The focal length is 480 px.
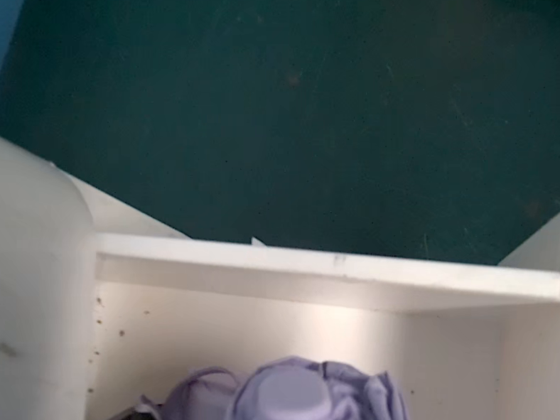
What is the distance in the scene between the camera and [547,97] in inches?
9.85

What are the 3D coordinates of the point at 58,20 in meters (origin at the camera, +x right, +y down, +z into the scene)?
(-0.140, -0.108, 0.344)

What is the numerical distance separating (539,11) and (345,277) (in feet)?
0.708

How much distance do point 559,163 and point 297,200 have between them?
136 mm

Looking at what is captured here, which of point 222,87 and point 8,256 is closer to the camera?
point 8,256

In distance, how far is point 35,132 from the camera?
334 mm

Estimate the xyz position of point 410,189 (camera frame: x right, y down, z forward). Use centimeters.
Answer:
(7.0, -0.8, 25.9)

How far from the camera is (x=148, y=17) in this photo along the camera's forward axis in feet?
1.069

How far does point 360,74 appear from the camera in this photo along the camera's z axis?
0.919ft

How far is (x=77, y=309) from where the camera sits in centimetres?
10.7

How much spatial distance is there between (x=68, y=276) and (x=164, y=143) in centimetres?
20.7

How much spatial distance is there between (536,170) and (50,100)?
295mm

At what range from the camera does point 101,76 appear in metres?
0.327

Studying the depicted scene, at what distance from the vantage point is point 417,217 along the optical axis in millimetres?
255

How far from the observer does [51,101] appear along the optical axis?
335 millimetres

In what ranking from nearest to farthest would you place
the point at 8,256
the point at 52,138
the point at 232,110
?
the point at 8,256 < the point at 232,110 < the point at 52,138

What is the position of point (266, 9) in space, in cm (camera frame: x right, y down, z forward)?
(-0.6, -10.4, 30.4)

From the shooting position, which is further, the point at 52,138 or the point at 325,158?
the point at 52,138

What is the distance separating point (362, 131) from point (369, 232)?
0.172ft

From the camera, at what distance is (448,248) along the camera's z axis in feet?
0.809

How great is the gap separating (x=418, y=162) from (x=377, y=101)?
0.129 feet

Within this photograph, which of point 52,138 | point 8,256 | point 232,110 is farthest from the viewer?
point 52,138
